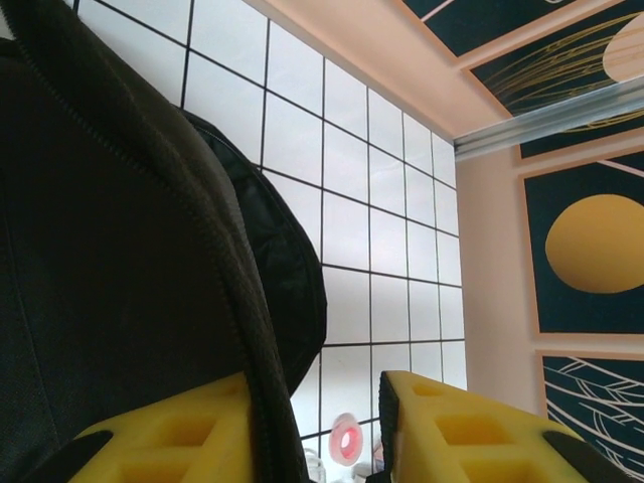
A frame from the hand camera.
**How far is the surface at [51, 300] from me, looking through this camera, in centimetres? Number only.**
28.1

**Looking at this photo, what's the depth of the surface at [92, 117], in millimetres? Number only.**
64

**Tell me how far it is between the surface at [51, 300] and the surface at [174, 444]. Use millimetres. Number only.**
268

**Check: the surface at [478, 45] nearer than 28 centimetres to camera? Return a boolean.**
false

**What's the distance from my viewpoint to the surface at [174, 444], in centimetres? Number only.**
7.0

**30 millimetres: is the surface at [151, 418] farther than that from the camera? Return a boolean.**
true

